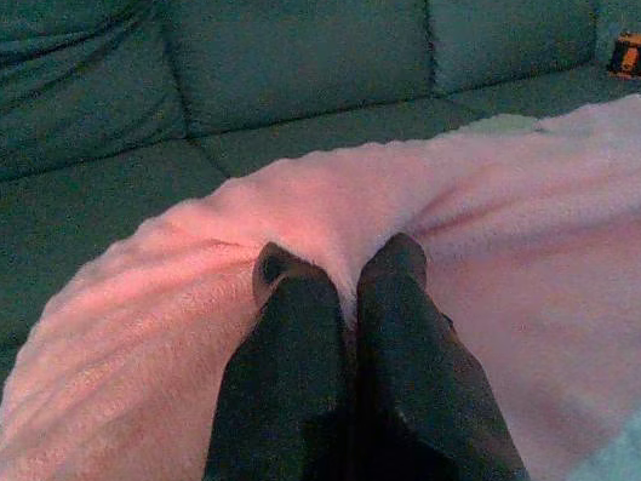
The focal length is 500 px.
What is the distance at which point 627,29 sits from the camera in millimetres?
1133

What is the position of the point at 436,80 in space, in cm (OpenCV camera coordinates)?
(22.8, -31.6, 97.3)

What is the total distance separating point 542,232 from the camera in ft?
0.380

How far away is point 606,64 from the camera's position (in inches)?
45.94

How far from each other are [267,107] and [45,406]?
0.748 metres

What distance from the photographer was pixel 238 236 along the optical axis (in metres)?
0.116

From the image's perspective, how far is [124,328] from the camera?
115 mm

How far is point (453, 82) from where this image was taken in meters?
0.989

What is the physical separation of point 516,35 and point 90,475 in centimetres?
112.7

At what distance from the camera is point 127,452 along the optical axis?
8.2 centimetres

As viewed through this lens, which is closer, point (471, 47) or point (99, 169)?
point (99, 169)

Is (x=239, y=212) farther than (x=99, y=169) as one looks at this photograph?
No

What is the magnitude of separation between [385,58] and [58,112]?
21.86 inches

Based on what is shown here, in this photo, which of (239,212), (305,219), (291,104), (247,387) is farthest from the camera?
(291,104)

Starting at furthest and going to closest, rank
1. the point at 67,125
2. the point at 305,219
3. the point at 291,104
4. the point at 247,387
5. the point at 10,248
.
1. the point at 291,104
2. the point at 67,125
3. the point at 10,248
4. the point at 305,219
5. the point at 247,387

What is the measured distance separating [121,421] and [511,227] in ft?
0.301

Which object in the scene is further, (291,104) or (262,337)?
(291,104)

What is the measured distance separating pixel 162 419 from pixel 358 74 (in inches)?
33.51

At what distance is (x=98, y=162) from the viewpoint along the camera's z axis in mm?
663

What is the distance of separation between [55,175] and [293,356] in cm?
66.7

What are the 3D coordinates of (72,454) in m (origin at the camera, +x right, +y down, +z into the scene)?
(-0.044, 0.038, 0.085)

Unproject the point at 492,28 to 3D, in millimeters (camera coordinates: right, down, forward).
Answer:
(341, -422, 980)

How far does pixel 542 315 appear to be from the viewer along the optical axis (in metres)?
0.110
